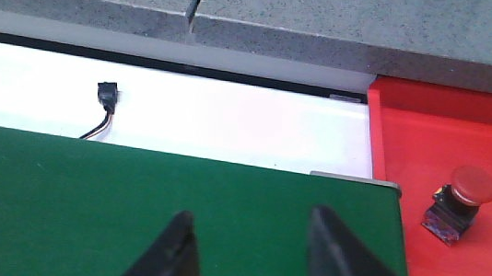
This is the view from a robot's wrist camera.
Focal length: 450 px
Operator: The red button at (474, 189) right of hand? Answer yes or no.
Robot: Yes.
Operator: Horizontally speaking, does the green conveyor belt at (59, 212) need to move left or right to be in the middle of the image?
Robot: Right.
Operator: moving the gripper 0.4 meters forward: do the fingertips end up past the green conveyor belt at (59, 212)? Answer yes or no.
Robot: Yes.
